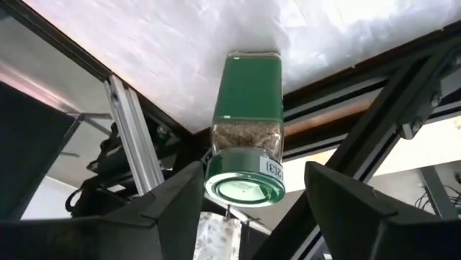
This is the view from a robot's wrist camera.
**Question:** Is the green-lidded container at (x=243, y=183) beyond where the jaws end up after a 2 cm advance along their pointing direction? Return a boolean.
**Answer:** false

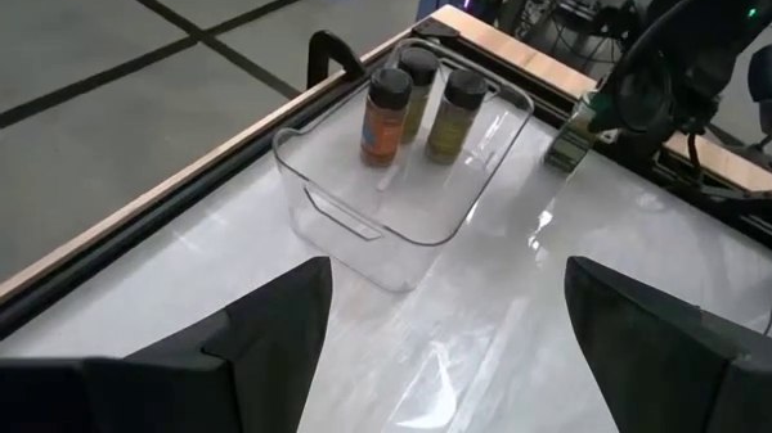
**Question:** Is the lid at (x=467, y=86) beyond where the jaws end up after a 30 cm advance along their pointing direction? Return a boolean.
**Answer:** true

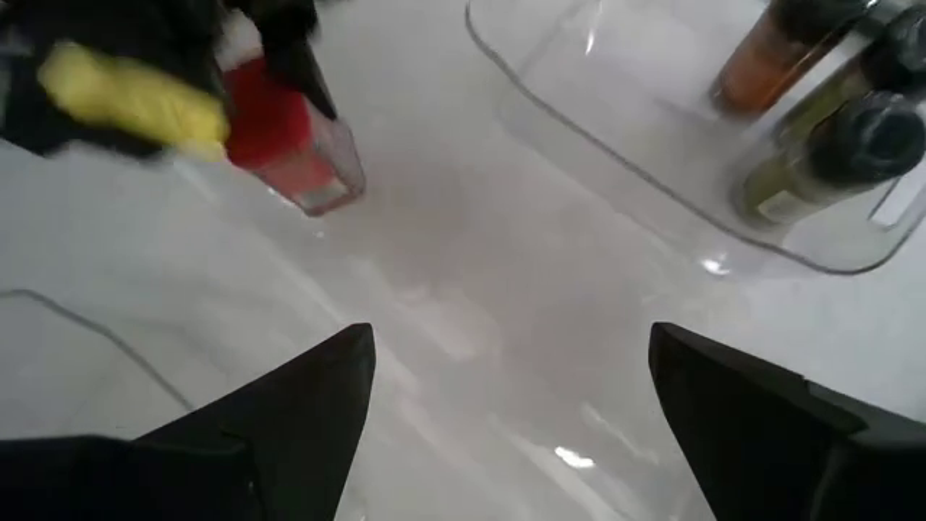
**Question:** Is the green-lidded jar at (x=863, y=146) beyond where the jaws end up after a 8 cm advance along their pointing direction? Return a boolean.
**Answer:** true

